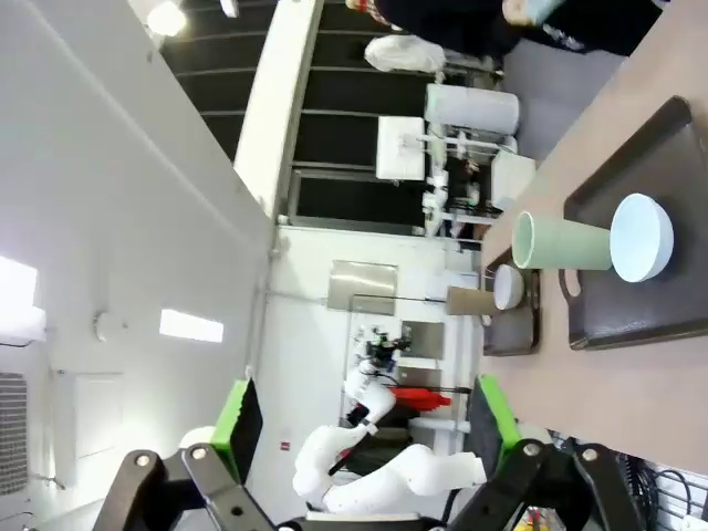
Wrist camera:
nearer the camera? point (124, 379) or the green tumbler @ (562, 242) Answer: green tumbler @ (562, 242)
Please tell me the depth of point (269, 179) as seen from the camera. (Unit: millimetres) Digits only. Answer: 4448
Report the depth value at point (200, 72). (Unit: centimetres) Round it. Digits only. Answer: 483
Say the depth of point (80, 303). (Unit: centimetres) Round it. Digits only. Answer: 152
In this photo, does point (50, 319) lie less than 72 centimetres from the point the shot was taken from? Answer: No.
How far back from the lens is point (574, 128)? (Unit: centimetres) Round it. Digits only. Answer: 69
